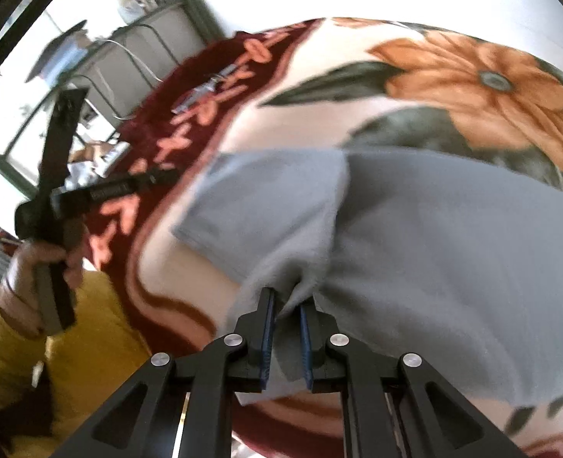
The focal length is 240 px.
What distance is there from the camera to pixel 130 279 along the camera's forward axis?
26.9 cm

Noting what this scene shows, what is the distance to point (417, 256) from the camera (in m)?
0.14

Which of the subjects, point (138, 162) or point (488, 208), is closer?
point (488, 208)

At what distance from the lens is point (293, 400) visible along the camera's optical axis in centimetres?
15.1

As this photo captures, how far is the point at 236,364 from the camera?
0.07 m

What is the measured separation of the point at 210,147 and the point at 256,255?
22.2 centimetres

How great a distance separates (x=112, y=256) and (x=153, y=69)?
0.67 m

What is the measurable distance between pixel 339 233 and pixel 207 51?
75.5 cm

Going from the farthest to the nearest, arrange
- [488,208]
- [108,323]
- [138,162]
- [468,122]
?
[138,162] > [108,323] > [468,122] > [488,208]

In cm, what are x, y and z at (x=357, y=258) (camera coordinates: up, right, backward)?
(-2.1, 5.4, -16.0)

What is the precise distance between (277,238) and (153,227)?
195mm

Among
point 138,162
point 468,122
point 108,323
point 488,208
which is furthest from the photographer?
point 138,162

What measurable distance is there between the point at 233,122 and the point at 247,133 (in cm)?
6.2

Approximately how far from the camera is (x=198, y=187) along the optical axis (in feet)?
0.97

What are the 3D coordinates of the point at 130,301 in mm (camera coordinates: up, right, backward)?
(-95, -201, -256)

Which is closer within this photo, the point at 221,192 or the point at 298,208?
the point at 298,208

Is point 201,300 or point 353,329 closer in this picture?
point 353,329

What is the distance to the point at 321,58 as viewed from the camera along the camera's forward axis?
39.8cm

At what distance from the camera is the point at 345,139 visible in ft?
0.81

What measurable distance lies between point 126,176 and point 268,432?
0.24 meters

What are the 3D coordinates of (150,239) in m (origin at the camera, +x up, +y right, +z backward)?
(-0.013, -0.175, -0.283)

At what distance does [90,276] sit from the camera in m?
0.27

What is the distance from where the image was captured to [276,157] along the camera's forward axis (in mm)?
261
